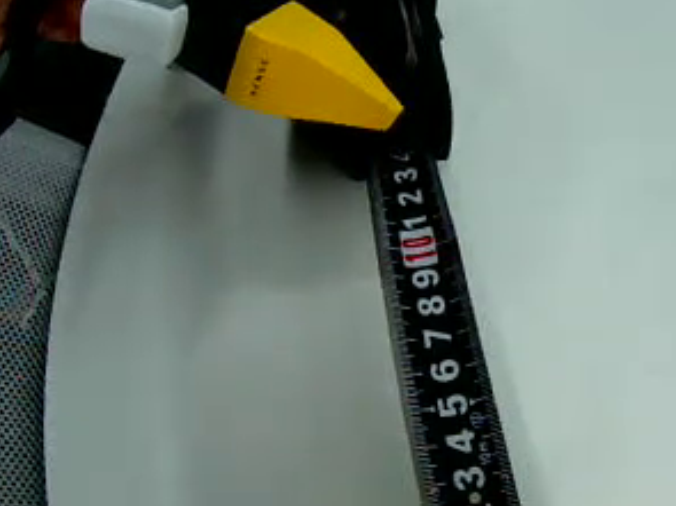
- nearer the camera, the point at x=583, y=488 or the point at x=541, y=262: point at x=583, y=488
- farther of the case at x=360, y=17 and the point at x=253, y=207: point at x=253, y=207
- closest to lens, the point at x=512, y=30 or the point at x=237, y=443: point at x=237, y=443
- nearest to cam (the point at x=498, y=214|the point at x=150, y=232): point at x=498, y=214
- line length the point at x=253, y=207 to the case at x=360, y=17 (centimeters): 8
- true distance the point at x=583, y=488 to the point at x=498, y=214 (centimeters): 9
